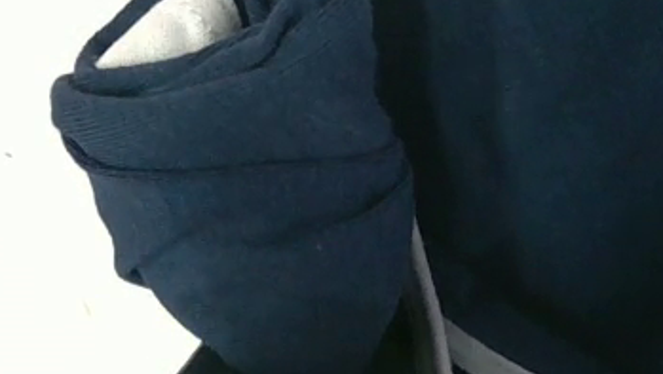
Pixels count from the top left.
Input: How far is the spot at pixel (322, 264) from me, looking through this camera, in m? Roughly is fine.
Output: Roughly 0.10 m.
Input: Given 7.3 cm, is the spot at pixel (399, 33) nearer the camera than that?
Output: No.
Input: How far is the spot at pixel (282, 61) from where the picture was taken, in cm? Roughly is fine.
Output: Roughly 9 cm.
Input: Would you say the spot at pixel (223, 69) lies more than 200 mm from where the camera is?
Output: No.
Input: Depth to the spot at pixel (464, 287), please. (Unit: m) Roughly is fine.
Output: Roughly 0.12 m.
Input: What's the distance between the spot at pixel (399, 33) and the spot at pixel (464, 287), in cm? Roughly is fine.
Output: Roughly 4 cm.
